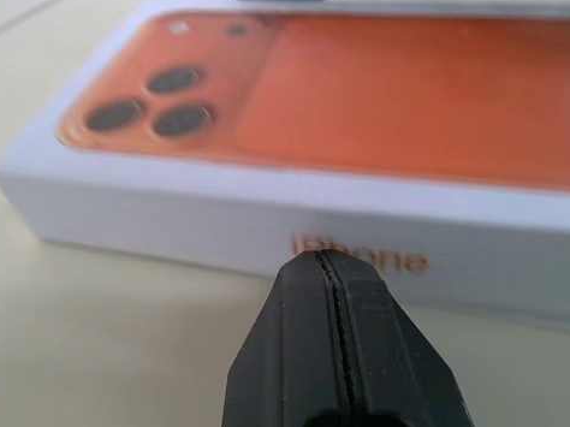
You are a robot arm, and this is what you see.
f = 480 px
Query: Checking: how far is the lid seen at column 250, row 217 from the surface at column 250, row 271 (mm)? Format: JSON
Result: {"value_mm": 23}
Query: Which of the lid seen at column 250, row 217 and the surface at column 302, row 29 is at the greater distance from the camera? Format: JSON
Result: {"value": "surface at column 302, row 29"}
Query: Estimate depth: the surface at column 174, row 128. (Unit: mm) Format: JSON
Result: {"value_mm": 113}
Query: Calculate the distance from the surface at column 223, row 112 to the surface at column 174, row 128. (Unit: mm) Format: JSON
Result: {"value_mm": 12}
Query: what depth is the surface at column 250, row 271 at
(Unit: mm) Format: JSON
Result: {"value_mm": 115}
Query: How far back from the lens is the surface at column 241, row 77 (mm)? Format: JSON
Result: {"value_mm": 125}
